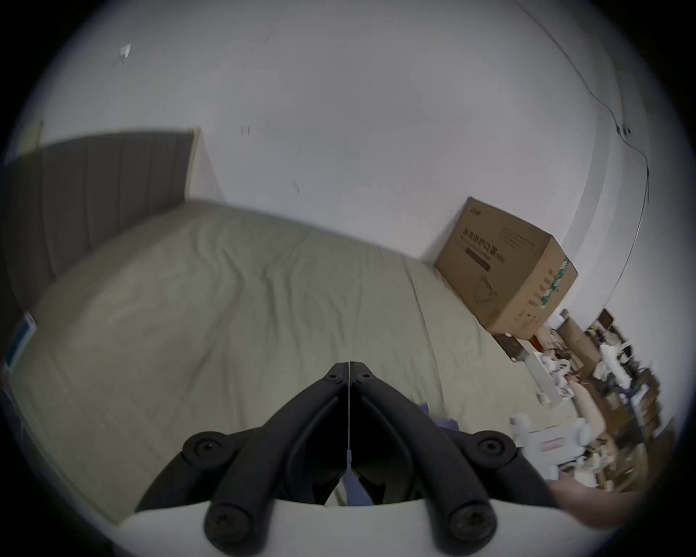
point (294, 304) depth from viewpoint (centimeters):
47.3
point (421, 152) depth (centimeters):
88.5
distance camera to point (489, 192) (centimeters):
102.2
